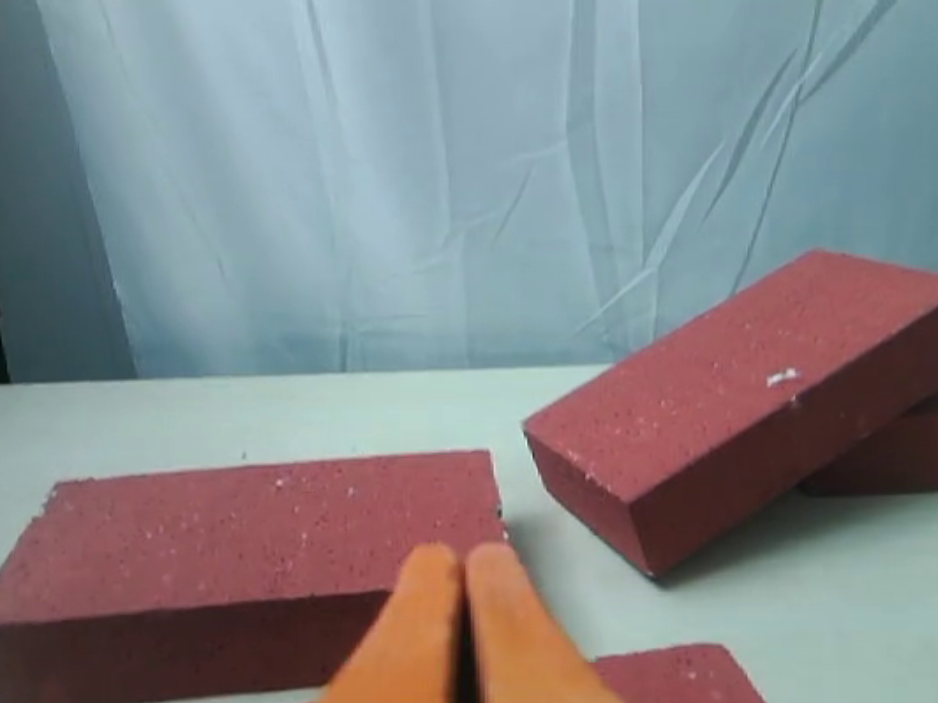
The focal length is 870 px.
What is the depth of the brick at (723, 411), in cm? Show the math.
Actual size ≈ 24.8 cm
Edge pixels: (570, 512), (934, 273)
Apparent size = √((934 − 570)² + (512 − 273)²) = 435 px
Depth = focal length × actual size / apparent size = 870 × 24.8 / 435 = 49.6 cm
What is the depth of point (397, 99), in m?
0.687
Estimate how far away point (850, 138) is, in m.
0.683
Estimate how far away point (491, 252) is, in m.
0.735
